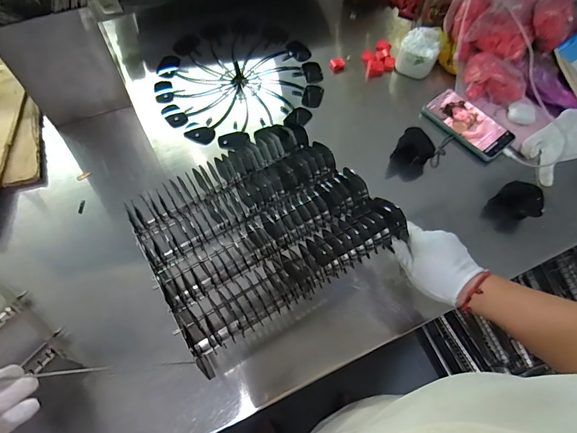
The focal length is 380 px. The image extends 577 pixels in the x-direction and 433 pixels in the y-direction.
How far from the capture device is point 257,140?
2.346 feet

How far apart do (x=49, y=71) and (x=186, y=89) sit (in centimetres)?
23.8

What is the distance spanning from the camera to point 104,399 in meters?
0.53

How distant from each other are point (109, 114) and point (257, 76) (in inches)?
11.70

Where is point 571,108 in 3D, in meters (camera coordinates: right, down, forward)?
(0.534, -0.201, 0.741)

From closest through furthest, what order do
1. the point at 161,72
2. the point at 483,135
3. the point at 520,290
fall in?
the point at 520,290
the point at 483,135
the point at 161,72

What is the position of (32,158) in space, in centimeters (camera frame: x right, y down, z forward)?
(-45.1, -10.0, 66.6)

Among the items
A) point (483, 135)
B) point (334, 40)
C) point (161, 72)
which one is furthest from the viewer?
point (334, 40)

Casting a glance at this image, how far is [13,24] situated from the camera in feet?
1.78

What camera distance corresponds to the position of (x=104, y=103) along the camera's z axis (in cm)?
70.8

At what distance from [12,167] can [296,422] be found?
3.420ft

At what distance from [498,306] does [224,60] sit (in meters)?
0.68

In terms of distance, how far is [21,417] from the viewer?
30.9 cm

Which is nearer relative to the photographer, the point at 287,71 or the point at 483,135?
the point at 483,135

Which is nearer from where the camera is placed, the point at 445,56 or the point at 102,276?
the point at 102,276

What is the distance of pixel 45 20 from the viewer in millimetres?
556

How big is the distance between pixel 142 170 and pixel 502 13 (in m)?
0.73

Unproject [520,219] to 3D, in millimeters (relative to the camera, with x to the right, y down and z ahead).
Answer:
(385, 6, 640)

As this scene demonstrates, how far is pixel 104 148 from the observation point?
27.43 inches

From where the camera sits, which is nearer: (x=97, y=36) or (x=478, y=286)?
(x=478, y=286)

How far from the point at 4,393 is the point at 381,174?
0.65 meters

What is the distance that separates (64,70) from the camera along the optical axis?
2.062ft

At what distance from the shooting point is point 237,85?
30.37 inches
